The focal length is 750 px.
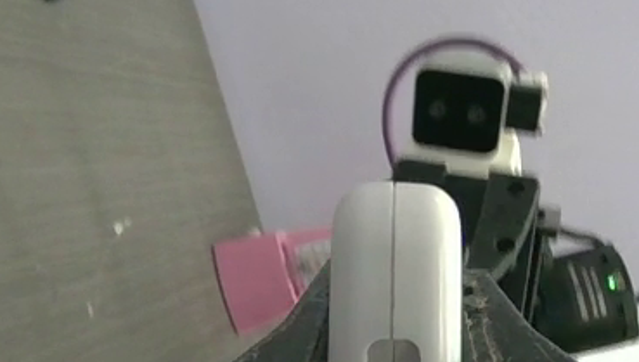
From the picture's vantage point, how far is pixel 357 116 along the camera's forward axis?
2.919 feet

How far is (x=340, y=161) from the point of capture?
2.943 feet

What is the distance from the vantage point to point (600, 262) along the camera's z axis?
373 mm

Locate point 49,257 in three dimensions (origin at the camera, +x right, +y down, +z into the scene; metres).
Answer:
(-0.178, 0.051, 0.529)

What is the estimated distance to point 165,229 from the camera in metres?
0.684

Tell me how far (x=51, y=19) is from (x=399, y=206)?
585mm

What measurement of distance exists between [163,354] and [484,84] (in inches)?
15.50

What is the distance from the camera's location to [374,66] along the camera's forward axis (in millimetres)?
882

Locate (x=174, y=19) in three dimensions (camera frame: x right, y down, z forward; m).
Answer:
(-0.153, -0.173, 0.838)

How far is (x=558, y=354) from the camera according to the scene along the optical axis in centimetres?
9.3

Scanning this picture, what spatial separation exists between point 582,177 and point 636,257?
0.109 m

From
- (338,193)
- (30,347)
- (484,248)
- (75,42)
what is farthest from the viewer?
(338,193)

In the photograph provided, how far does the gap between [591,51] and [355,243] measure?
79.5 centimetres

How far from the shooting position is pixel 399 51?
874 mm

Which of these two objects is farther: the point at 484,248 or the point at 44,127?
the point at 44,127

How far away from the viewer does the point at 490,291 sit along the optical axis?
0.124m

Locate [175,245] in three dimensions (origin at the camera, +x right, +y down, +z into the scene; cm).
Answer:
(-12.5, 5.8, 69.3)

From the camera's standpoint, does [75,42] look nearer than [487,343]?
No

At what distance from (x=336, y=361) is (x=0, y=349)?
1.396ft

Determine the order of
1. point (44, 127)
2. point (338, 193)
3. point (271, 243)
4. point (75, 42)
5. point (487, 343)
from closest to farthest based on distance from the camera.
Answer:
point (487, 343) → point (44, 127) → point (75, 42) → point (271, 243) → point (338, 193)

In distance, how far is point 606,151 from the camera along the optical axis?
810 millimetres

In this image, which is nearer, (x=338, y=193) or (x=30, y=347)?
(x=30, y=347)

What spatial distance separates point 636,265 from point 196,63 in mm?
542
